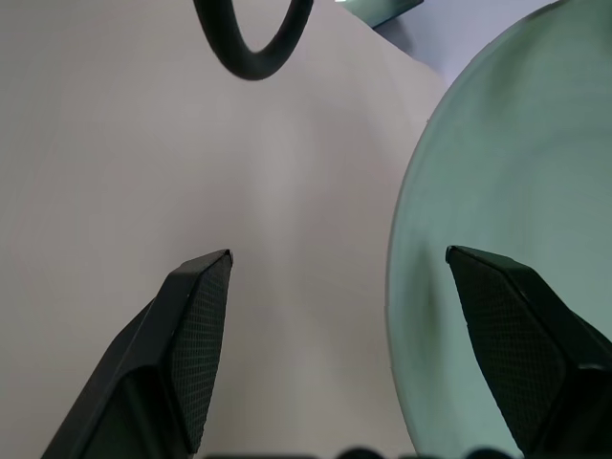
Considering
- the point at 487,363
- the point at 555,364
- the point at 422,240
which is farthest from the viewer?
the point at 422,240

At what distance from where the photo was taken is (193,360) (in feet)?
0.233

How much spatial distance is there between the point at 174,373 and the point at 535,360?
6.3 cm

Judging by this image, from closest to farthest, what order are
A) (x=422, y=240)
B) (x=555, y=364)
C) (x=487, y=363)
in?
(x=555, y=364) < (x=487, y=363) < (x=422, y=240)

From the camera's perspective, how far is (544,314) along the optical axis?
0.066 m

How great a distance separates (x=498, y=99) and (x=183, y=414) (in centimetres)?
12.4

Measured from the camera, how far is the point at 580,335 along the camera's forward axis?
2.45 inches

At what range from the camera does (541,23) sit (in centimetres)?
11.3

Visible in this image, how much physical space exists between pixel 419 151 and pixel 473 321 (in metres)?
0.046

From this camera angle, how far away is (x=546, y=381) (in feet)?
0.213

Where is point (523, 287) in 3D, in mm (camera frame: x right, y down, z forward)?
(43, 11, 73)

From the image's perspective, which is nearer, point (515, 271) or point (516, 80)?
point (515, 271)

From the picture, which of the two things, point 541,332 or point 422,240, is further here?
point 422,240

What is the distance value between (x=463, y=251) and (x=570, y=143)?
0.079 m

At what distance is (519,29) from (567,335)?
0.304 feet

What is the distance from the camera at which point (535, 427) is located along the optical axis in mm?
68

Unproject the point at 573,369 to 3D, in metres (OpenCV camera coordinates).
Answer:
(0.043, 0.022, 0.059)

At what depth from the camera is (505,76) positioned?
0.117 metres

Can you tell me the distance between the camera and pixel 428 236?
116 mm

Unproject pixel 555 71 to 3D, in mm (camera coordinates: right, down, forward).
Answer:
(85, -53, 125)

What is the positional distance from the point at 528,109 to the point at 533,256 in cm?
5.1

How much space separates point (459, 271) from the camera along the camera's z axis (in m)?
0.097
